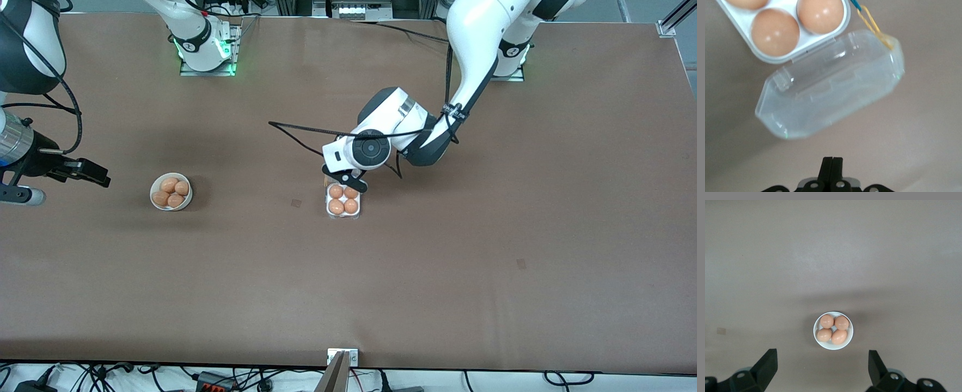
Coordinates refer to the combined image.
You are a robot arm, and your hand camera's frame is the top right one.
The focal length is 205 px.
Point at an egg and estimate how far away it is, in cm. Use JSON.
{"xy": [820, 9], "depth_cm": 16.9}
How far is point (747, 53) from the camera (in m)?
0.220
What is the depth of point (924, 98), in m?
0.322
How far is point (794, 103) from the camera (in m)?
0.123
